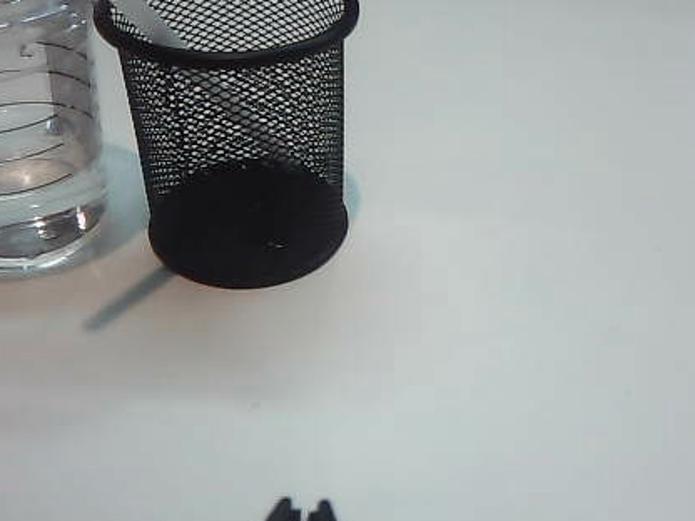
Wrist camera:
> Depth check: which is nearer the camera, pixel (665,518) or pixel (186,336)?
Going with pixel (665,518).
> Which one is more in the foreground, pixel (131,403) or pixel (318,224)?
Going with pixel (131,403).
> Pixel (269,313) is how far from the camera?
That's 0.285 m.
